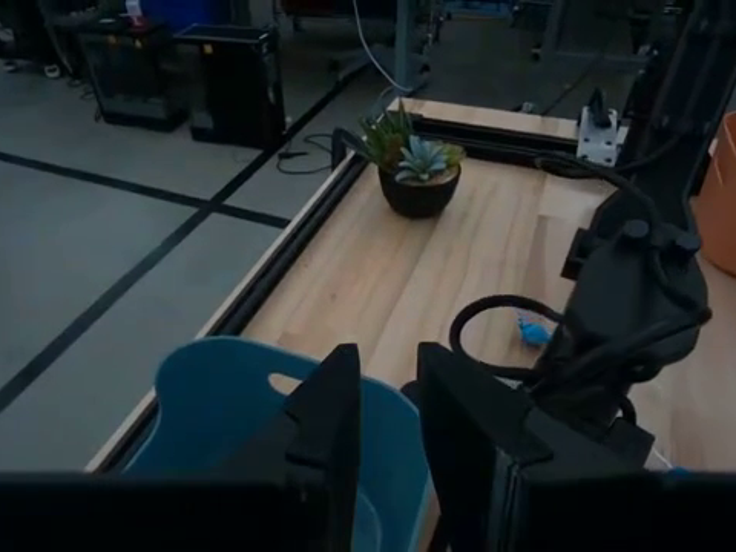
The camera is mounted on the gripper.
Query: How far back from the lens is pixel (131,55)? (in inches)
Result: The camera is 94.3 in from pixel (131,55).
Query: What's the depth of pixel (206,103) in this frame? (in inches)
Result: Close to 94.8 in.
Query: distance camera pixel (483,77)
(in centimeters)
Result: The camera is 309.9 cm from pixel (483,77).
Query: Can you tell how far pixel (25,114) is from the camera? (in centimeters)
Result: Somewhere near 280.3 cm.
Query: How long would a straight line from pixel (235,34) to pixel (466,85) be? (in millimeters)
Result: Roughly 1417 mm in a straight line.
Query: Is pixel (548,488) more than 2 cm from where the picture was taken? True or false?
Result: True.
